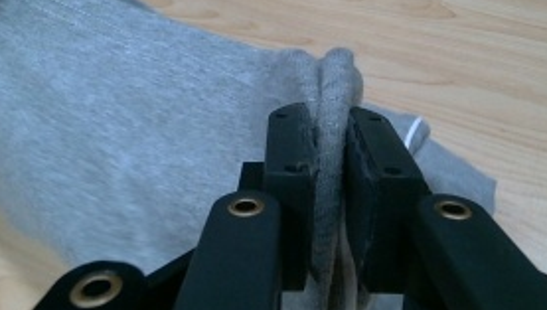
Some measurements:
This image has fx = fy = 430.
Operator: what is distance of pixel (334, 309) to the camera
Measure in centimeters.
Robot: 10.0 cm.
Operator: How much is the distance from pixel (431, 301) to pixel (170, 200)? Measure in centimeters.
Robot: 9.8 cm.
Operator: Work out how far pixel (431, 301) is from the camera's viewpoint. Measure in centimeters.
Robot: 6.8 cm.
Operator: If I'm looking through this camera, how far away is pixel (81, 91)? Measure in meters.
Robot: 0.168 m.
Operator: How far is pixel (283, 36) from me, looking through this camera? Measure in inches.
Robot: 11.9 in.
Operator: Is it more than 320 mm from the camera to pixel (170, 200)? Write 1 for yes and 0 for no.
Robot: 0
